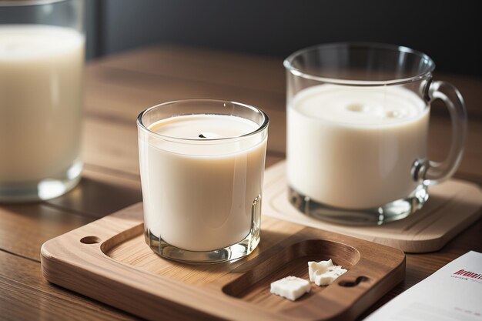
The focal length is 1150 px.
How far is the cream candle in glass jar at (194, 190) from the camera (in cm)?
68.9
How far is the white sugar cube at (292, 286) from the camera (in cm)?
65.8
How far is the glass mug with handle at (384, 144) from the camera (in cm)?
76.1
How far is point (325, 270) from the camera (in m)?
0.68
